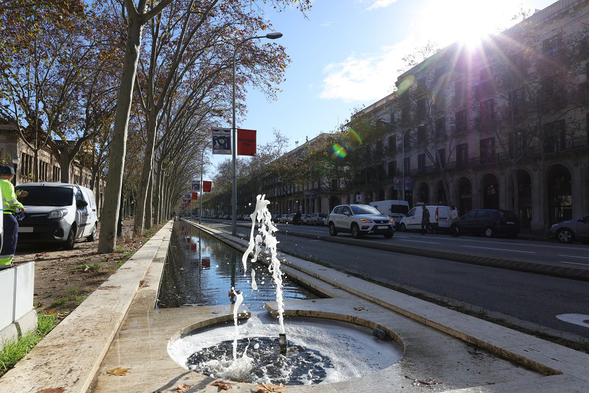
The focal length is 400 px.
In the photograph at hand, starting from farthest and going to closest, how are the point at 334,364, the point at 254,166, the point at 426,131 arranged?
the point at 254,166
the point at 426,131
the point at 334,364

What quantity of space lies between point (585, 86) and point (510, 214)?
11.6m

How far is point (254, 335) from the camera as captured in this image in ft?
13.6

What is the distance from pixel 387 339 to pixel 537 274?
6038mm

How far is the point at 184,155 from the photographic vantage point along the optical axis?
50344mm

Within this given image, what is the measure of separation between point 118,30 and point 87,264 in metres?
12.7

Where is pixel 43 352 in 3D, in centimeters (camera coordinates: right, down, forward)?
(-193, 120, 308)

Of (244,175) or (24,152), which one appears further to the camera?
(244,175)

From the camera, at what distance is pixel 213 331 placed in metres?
4.24

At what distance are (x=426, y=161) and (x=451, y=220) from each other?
66.1 ft

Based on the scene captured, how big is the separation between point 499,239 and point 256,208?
19.5 meters

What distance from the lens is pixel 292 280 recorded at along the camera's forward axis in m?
7.52

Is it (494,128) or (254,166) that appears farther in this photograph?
(254,166)

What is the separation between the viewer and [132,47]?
10578 millimetres

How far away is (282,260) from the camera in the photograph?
9.78m

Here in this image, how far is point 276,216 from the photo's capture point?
61844 mm

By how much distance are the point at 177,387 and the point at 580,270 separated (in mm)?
8247

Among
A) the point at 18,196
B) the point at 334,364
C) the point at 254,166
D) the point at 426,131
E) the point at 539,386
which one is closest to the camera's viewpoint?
the point at 539,386

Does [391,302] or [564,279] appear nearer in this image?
[391,302]

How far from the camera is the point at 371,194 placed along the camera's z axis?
5216 cm

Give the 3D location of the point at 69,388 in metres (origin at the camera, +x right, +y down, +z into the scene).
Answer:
(-1.38, 1.17, 2.45)

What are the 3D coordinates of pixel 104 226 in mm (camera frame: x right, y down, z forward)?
(-5050, 798, 10609)

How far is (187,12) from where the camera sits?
618 inches
